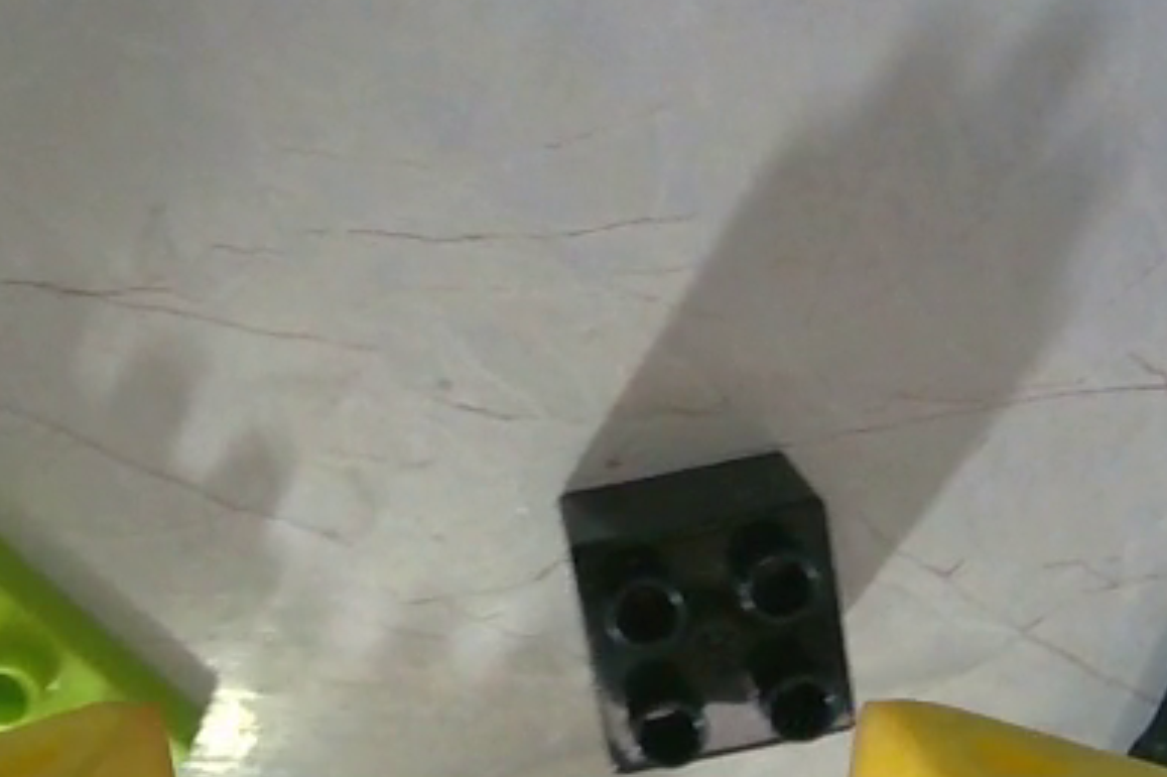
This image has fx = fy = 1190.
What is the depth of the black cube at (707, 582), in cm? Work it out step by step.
Actual size ≈ 3.5 cm
Endpoints: (685, 471), (740, 750)
Apparent size = √((740 − 685)² + (750 − 471)²) = 284 px
Depth = focal length × actual size ÷ apparent size = 1190 × 3.5 ÷ 284 = 14.7 cm
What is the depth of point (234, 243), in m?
0.153
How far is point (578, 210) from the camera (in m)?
0.153
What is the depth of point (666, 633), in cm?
14.0
